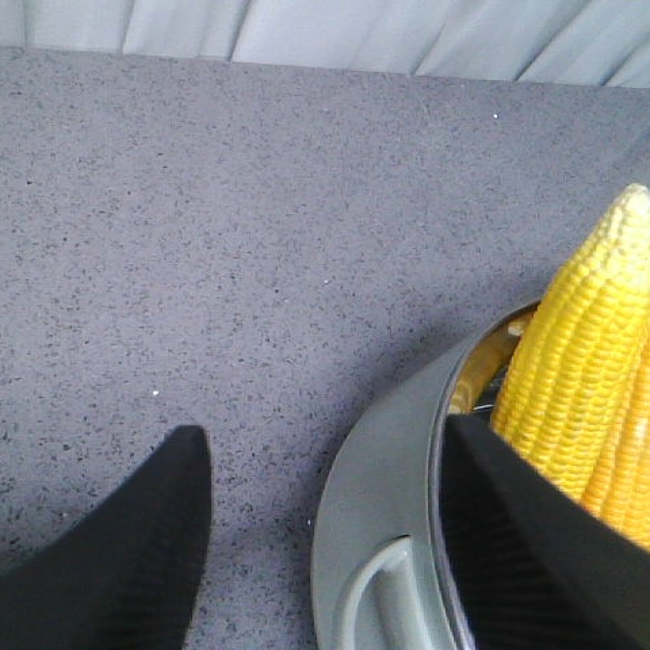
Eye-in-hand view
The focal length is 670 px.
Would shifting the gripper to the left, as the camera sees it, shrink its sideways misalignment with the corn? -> No
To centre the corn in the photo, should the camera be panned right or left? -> Right
